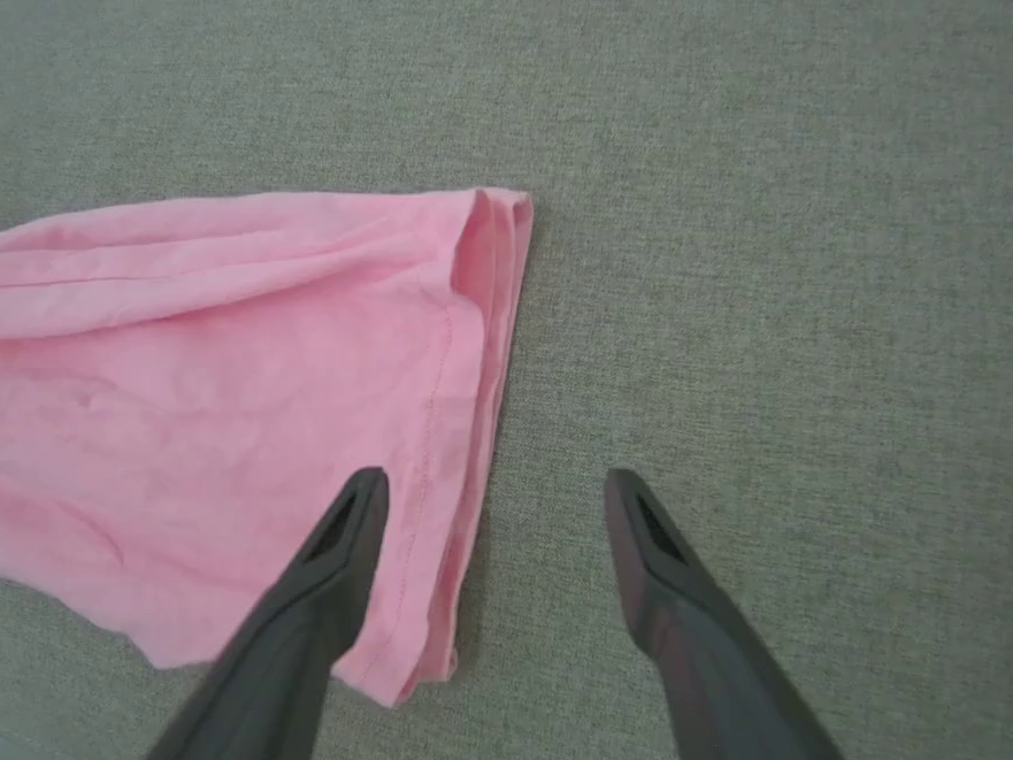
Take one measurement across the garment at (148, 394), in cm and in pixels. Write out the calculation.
True size ≈ 16.8 cm
Edge pixels: (148, 204), (148, 660)
Size in the image = 660 - 204 = 456 px
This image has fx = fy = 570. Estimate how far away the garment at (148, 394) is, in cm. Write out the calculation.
Depth = focal length * true size / size in the image = 570 * 16.8 / 456 = 21.0 cm
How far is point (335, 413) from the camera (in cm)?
19.2
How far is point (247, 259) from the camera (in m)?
0.20
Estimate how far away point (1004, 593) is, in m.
0.15
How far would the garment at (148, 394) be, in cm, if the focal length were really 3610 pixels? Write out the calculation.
Depth = focal length * true size / size in the image = 3610 * 16.8 / 456 = 133.0 cm
